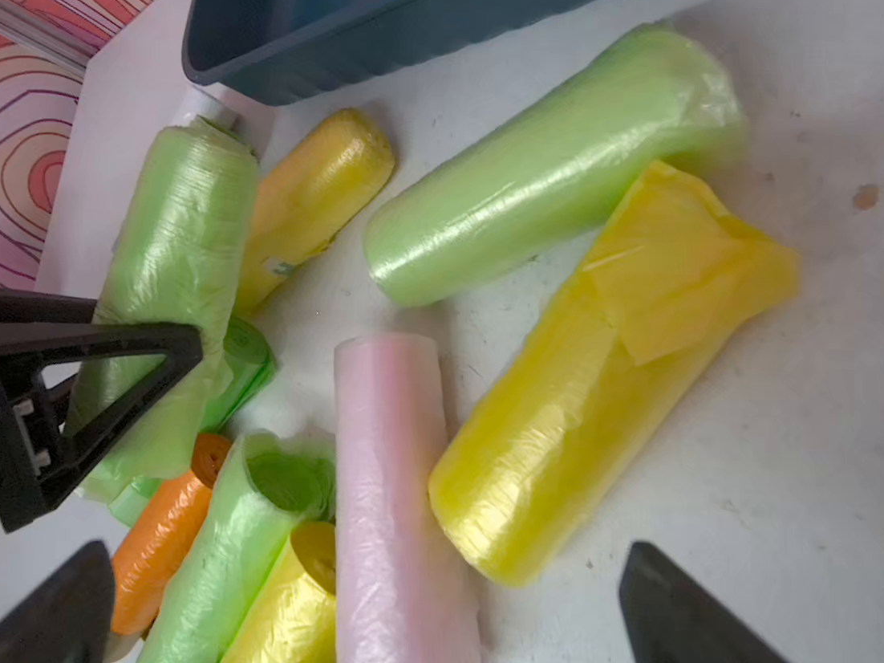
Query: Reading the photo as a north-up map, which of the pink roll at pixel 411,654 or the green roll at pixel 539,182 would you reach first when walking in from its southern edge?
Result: the pink roll
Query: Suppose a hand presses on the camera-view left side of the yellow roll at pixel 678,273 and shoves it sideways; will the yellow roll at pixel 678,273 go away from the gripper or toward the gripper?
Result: away from the gripper
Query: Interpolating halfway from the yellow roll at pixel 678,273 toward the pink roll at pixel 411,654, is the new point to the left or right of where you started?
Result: left
